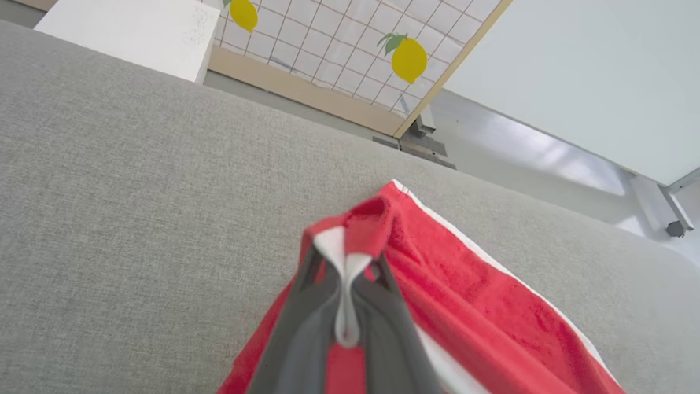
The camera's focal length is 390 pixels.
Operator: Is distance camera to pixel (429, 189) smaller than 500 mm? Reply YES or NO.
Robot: YES
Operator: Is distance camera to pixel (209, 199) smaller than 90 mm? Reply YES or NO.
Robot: NO
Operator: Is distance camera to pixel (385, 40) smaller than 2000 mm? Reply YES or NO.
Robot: YES
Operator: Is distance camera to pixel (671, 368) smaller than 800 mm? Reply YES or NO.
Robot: YES
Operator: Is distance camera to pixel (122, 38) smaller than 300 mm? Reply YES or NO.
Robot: NO
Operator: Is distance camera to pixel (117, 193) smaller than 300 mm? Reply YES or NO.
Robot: YES
